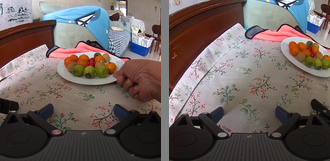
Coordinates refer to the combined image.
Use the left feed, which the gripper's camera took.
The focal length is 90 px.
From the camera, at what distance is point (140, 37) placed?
125.4 cm

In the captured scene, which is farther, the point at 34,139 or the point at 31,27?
the point at 31,27

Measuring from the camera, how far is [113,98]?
0.171 metres

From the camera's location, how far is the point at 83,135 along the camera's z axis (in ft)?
0.170

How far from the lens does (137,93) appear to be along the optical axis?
0.488ft

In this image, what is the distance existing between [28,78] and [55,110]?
0.151m

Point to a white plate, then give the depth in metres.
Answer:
(65, 73), 0.234 metres

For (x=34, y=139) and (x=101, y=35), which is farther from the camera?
(x=101, y=35)

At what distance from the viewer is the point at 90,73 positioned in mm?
210

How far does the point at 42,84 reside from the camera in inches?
8.52

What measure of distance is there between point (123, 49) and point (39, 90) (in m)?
1.016

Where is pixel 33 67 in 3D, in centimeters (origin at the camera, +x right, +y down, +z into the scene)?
(-17.1, -4.7, 30.4)

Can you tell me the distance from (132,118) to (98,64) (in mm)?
188

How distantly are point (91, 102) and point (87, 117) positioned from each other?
0.033 metres

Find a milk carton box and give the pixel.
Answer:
(7, 13)

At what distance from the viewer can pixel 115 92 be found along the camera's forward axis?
187mm

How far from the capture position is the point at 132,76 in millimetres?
141

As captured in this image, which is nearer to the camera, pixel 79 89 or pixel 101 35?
pixel 79 89

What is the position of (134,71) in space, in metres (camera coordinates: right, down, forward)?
(0.091, -0.015, 0.136)
